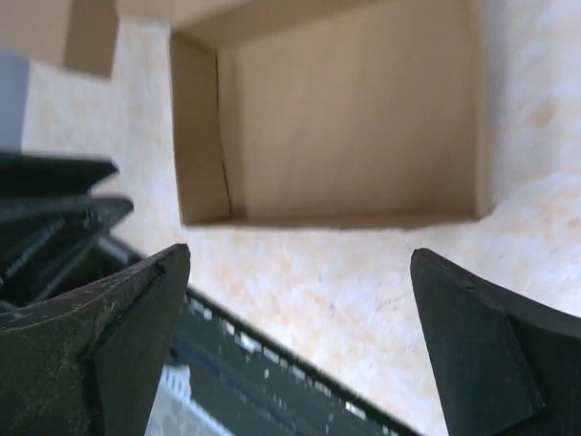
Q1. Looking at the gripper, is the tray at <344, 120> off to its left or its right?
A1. right

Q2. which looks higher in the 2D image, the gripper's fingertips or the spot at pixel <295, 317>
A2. the gripper's fingertips

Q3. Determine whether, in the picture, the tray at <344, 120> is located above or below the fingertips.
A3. above

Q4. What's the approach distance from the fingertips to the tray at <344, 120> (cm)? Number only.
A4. 19.1

